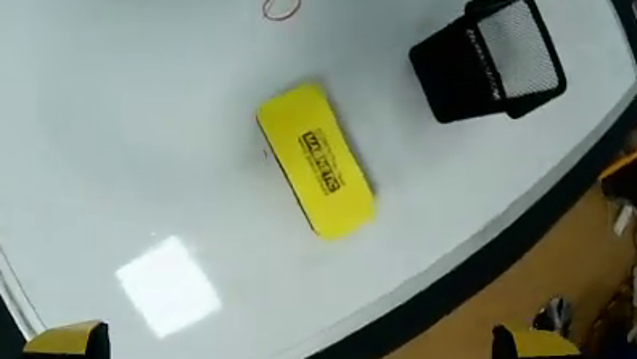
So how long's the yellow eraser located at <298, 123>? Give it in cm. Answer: around 11 centimetres
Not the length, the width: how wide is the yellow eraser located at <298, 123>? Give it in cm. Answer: Best guess: 5 centimetres.
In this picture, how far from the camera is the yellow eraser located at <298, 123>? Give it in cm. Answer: About 24 centimetres from the camera.
